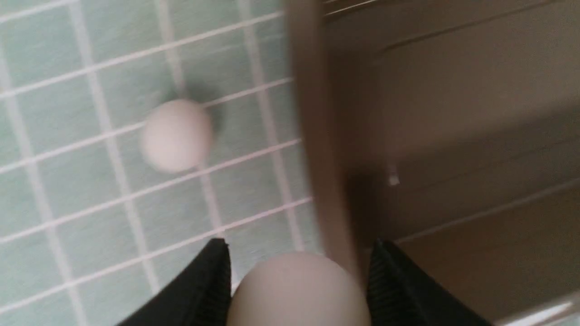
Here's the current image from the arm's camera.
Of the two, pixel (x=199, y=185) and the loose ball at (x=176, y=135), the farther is pixel (x=199, y=185).
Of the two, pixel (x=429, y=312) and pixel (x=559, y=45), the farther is pixel (x=559, y=45).
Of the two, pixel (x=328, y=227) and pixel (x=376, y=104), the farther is pixel (x=376, y=104).
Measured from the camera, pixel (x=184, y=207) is 26.6 cm away.
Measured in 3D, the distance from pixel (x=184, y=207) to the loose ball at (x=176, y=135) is 5.7 cm.
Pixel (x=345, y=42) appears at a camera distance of 26.5 cm.
